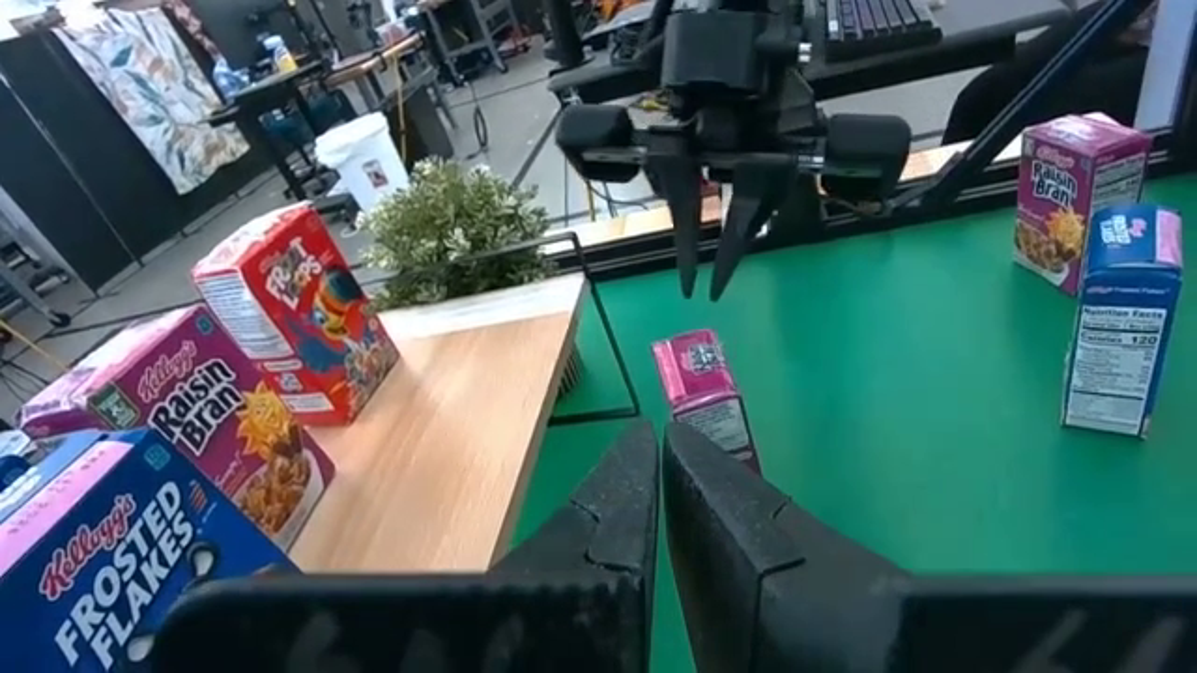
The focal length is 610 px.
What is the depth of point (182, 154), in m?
4.43
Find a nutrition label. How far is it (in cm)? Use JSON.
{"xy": [1119, 329], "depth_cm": 33.7}
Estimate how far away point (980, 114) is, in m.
1.21
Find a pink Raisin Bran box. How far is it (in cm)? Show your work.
Position in the image: (169, 380)
Edge pixels: (85, 357), (332, 465)
Span in the image = sqrt((332 - 85)**2 + (465 - 357)**2) = 270 px
Real span ~ 12.7 cm
Depth = focal length * real span / span in the image = 610 * 12.7 / 270 = 28.7 cm
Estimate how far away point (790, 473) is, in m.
0.43
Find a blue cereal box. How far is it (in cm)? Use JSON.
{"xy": [1132, 251], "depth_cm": 32.7}
